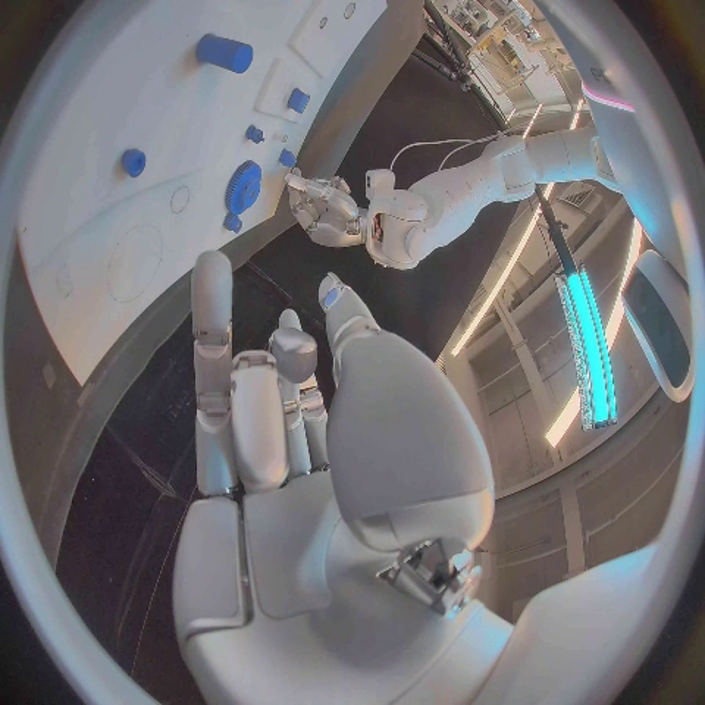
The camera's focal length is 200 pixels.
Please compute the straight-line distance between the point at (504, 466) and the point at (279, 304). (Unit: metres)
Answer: Straight line: 2.724 m.
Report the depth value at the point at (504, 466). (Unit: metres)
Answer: It's roughly 1.784 m from the lens.
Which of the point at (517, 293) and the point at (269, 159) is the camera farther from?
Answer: The point at (517, 293).
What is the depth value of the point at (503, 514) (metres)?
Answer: About 1.275 m from the camera.
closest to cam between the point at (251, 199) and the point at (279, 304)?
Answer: the point at (251, 199)
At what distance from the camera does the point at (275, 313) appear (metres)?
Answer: That's 0.795 m.
